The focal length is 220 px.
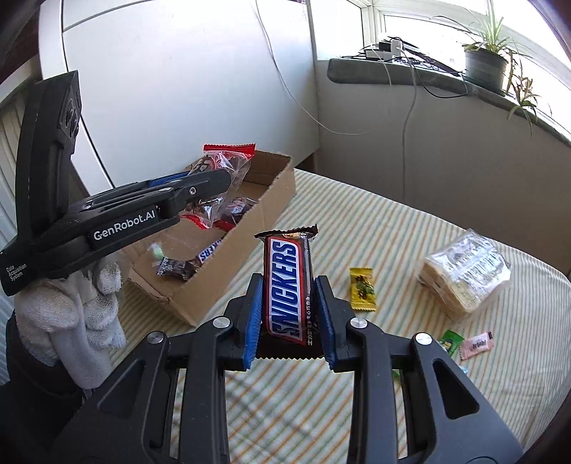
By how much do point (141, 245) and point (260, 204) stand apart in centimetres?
19.8

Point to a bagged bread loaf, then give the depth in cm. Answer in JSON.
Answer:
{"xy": [464, 275], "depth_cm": 16.4}

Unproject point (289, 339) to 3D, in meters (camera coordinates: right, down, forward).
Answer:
(0.001, 0.052, 0.092)

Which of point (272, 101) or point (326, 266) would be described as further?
point (272, 101)

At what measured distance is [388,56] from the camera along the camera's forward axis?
0.454m

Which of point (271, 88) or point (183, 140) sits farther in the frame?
point (271, 88)

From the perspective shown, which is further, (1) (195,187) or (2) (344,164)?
(2) (344,164)

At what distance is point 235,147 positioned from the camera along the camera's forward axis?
18.1cm

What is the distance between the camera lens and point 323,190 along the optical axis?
345 mm

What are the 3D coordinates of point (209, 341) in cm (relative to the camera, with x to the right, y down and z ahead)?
(-2.7, 4.0, 6.5)

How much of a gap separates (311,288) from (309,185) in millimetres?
272

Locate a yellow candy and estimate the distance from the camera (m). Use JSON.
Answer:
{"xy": [362, 290], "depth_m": 0.209}

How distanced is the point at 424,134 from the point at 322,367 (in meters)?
0.592

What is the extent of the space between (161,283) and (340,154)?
65.1 centimetres

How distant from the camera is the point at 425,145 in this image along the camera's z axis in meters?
0.490

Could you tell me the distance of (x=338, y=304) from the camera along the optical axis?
0.088 m

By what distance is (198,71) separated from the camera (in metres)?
0.298

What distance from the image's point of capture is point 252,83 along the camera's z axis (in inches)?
16.06

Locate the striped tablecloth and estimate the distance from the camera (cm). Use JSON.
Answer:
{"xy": [393, 250], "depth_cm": 24.7}

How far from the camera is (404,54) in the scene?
1.314ft
